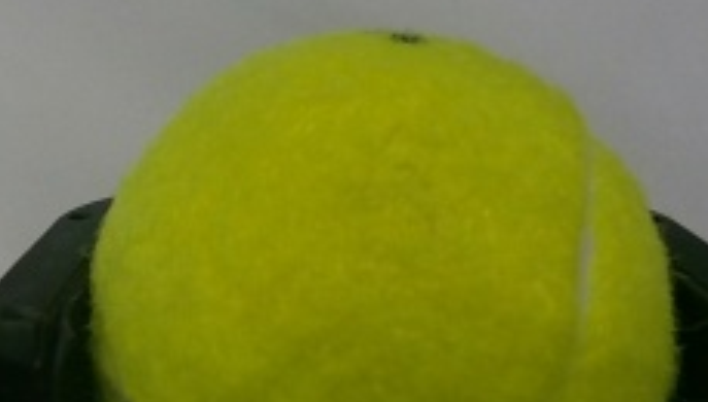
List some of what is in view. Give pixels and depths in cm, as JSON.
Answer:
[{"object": "tennis ball", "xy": [384, 301], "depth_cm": 6.0}]

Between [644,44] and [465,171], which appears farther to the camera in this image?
[644,44]

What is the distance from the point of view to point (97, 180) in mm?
159

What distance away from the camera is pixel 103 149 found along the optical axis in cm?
16.1

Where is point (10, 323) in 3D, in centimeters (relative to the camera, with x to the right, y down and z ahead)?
(-3.4, 1.2, 6.4)

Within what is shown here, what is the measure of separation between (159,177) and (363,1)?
0.124 meters

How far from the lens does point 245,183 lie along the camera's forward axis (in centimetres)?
6.4

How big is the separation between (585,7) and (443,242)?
14.8cm

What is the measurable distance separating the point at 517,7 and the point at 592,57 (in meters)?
0.024

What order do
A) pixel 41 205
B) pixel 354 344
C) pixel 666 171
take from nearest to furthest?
1. pixel 354 344
2. pixel 41 205
3. pixel 666 171

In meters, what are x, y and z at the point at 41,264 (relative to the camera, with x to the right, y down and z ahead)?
(-0.037, 0.007, 0.076)

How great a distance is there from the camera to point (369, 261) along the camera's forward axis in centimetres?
6.1

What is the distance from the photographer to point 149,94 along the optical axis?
16.6cm

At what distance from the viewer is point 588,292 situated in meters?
0.066

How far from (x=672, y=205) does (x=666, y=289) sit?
111mm

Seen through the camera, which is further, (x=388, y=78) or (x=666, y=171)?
(x=666, y=171)

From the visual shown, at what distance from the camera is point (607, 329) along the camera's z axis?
6.5 centimetres

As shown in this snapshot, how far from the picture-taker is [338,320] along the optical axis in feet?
0.197
